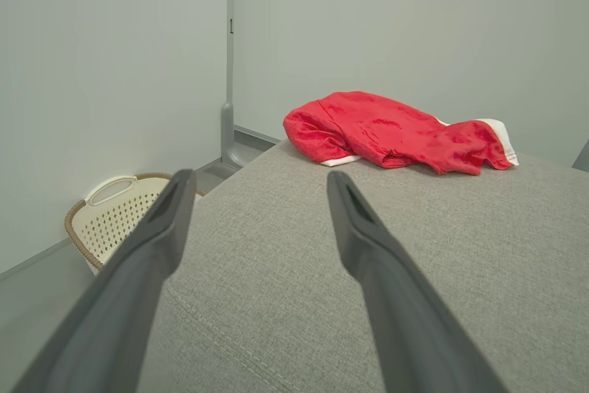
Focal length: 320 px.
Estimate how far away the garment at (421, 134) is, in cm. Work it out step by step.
Physical size: about 29.9 cm
Edges: (283, 125), (509, 140)
Size in pixels = sqrt((509 - 283)^2 + (140 - 125)^2) = 226 px
Distance = focal length * physical size / size in pixels = 320 * 29.9 / 226 = 42.3 cm
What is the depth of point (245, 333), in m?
0.24
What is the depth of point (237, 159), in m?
0.92
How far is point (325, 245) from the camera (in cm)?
28.8
